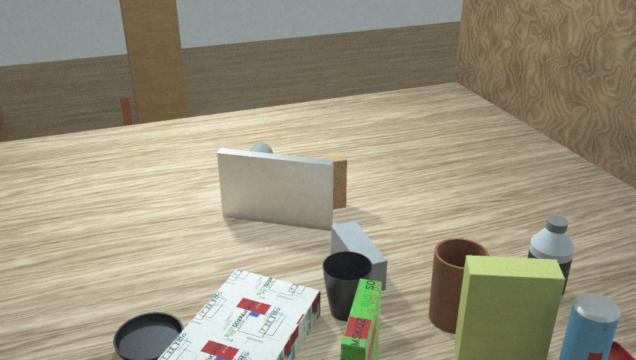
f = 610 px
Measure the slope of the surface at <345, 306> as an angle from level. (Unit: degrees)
81

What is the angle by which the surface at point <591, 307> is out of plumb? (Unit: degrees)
90

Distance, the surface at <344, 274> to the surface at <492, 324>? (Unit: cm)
23.8

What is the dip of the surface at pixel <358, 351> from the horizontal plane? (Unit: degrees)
89

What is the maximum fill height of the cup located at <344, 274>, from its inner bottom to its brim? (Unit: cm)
7.8

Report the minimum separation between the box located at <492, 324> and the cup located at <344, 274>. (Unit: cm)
13.0

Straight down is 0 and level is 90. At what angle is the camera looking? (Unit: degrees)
62

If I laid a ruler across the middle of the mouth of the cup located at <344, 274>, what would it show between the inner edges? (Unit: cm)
7.0

